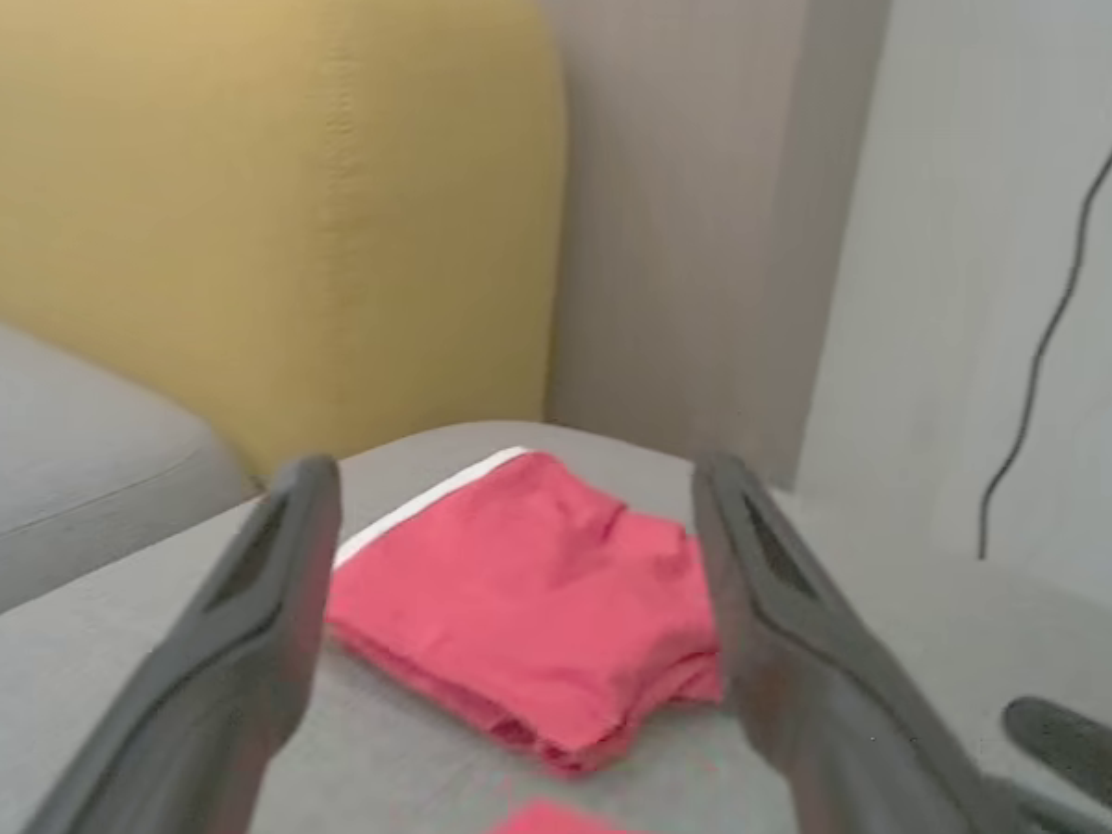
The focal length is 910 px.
Operator: Can you estimate how wide the red garment at (519, 595) actually is (mm)? Number only.
Robot: 150
Operator: which one is more distant the yellow backrest at (189, 141) or the red garment at (519, 595)
Robot: yellow backrest
